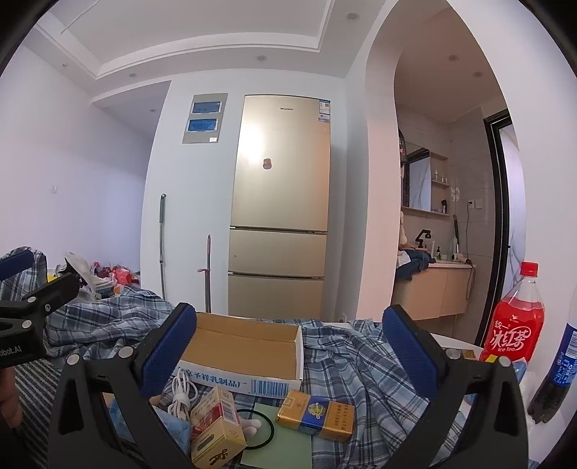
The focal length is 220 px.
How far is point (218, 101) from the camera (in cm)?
161.0
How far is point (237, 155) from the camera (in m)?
1.145
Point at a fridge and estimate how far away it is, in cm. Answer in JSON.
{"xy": [279, 215], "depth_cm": 117.0}
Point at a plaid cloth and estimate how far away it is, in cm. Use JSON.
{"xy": [355, 368], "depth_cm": 30.9}
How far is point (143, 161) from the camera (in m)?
2.998
